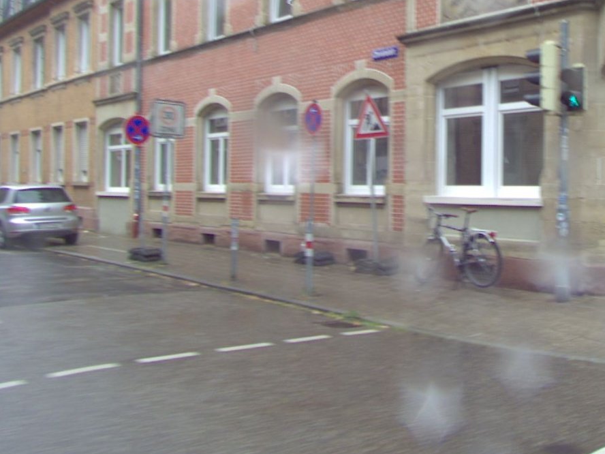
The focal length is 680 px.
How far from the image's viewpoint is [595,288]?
843 centimetres

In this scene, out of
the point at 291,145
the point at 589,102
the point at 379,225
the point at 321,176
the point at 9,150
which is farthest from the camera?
the point at 9,150

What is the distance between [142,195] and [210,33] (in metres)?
4.99

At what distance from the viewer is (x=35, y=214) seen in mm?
17301

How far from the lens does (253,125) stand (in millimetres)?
15028

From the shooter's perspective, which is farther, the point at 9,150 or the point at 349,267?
the point at 9,150

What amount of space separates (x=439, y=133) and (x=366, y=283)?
8.59 ft

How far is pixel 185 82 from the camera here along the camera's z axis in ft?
56.9

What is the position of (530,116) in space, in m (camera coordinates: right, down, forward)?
(3.65, -1.70, 10.40)

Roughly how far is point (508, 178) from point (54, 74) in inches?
752

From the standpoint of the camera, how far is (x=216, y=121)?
17170 mm

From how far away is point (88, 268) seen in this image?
1312 cm

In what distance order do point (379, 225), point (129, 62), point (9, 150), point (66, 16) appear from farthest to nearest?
point (9, 150) > point (66, 16) > point (129, 62) > point (379, 225)

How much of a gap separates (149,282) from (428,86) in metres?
5.28

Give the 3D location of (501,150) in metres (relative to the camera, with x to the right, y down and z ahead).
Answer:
(3.00, -1.11, 9.86)

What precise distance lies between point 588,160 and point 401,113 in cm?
367

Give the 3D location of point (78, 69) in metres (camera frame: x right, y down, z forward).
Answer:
(-7.12, -4.92, 22.80)

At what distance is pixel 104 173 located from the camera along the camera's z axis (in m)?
21.6

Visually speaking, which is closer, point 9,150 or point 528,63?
point 528,63

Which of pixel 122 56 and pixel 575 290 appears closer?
pixel 575 290

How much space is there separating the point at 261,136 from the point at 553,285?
782cm

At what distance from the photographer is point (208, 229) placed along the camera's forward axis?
16.5m

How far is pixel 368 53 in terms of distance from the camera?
11813 mm
